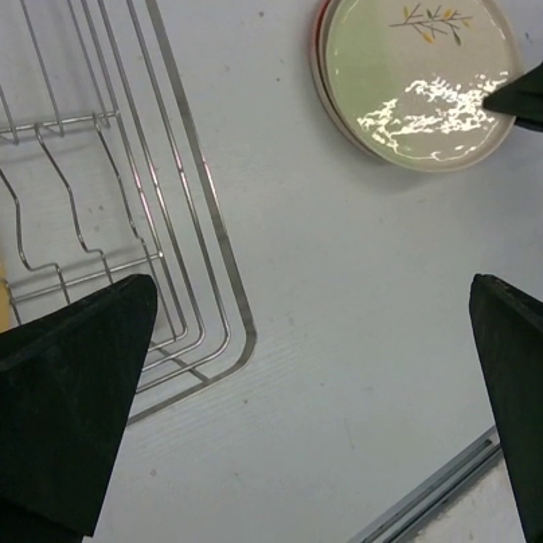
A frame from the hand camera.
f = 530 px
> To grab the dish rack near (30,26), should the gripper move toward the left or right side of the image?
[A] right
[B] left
B
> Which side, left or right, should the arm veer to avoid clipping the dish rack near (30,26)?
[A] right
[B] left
A
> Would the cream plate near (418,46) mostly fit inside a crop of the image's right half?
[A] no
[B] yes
B
